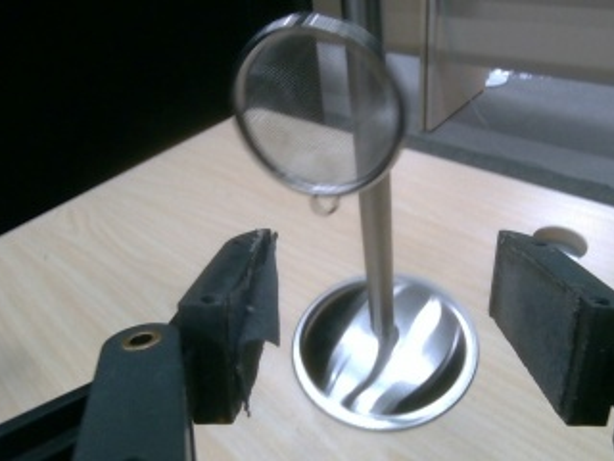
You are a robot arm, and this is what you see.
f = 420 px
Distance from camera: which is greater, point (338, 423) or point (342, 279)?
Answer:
point (342, 279)
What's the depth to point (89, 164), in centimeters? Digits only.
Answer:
88.9
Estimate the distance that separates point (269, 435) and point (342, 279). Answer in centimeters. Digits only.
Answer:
15.1
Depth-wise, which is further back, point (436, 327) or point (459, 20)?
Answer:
point (459, 20)
